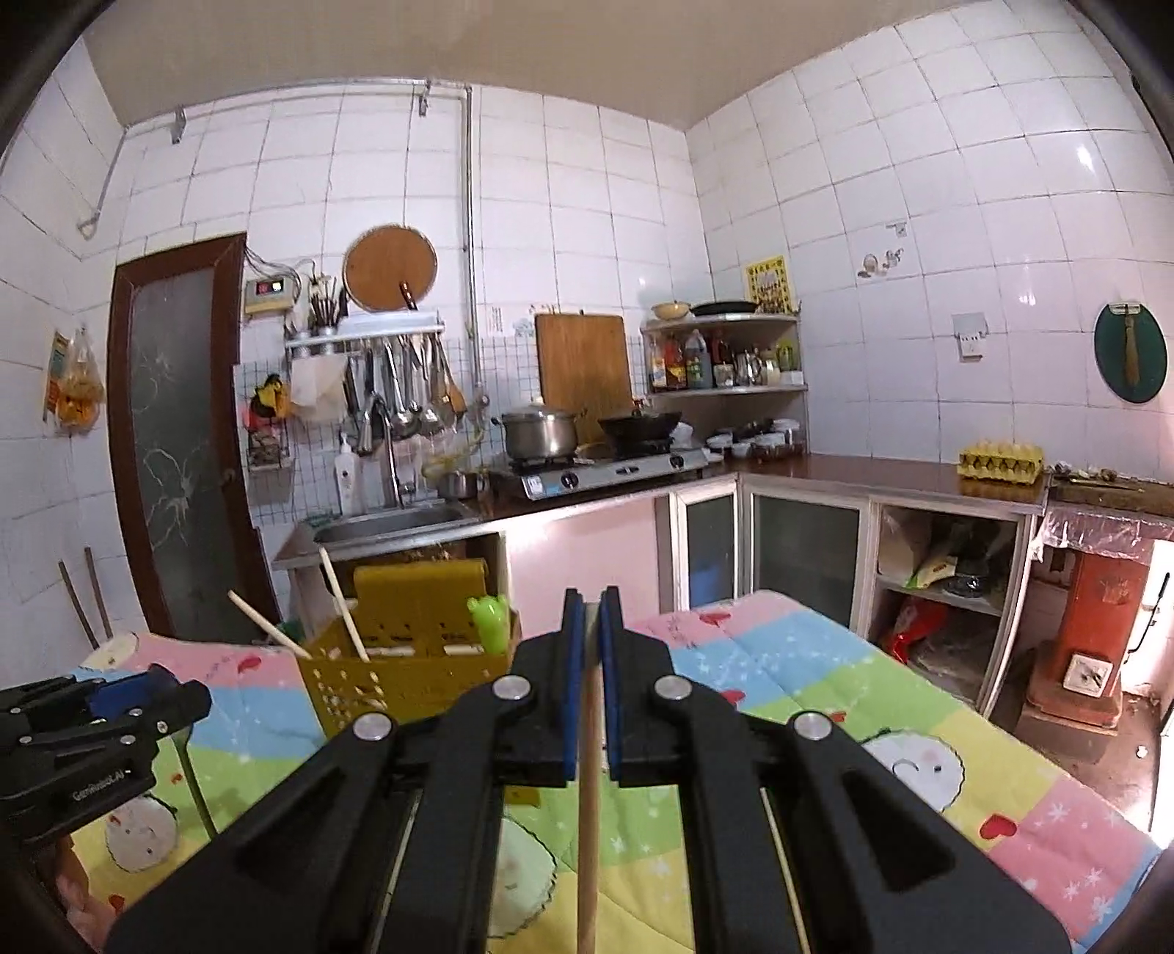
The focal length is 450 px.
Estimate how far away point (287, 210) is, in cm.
122.7
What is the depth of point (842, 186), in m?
1.44
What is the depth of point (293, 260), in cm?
128.1
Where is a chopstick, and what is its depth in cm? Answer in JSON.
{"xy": [275, 634], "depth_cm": 23.0}
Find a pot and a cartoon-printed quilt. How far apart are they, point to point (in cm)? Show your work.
Pot: at (540, 432), depth ≈ 142.9 cm
Cartoon-printed quilt: at (772, 654), depth ≈ 40.1 cm
Gap across the image ≈ 46.9 cm
Depth gap = 142.9 - 40.1 = 102.8 cm
Distance = sqrt(gap across the image^2 + depth gap^2) = sqrt(46.9^2 + 102.8^2) = 113.0 cm
